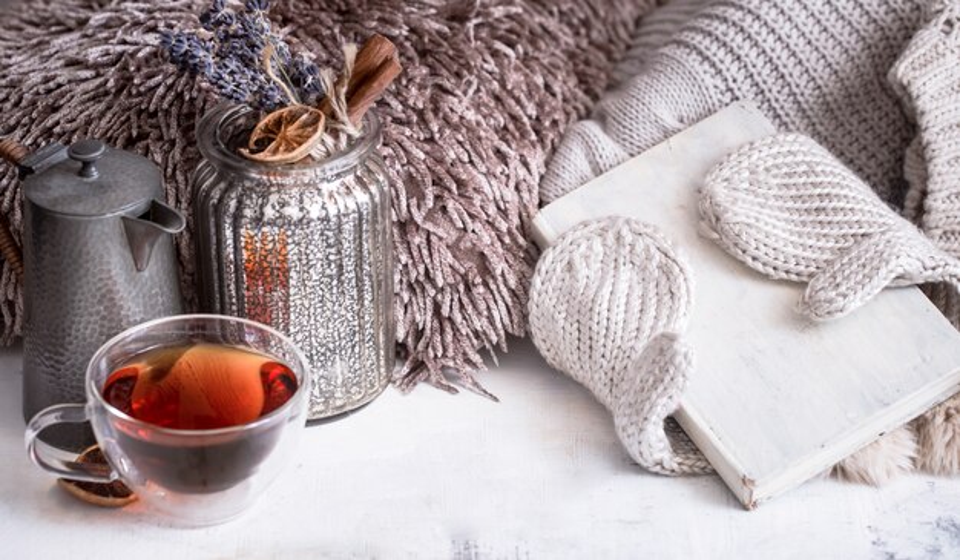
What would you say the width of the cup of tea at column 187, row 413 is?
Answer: Roughly 134 millimeters.
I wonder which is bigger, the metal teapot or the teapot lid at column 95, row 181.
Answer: In real life, the metal teapot.
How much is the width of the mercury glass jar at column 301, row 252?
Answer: I'd say 104 millimeters.
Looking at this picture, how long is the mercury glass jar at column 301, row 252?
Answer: Best guess, 163 millimeters.
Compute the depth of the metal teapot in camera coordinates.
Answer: Close to 937 millimeters.
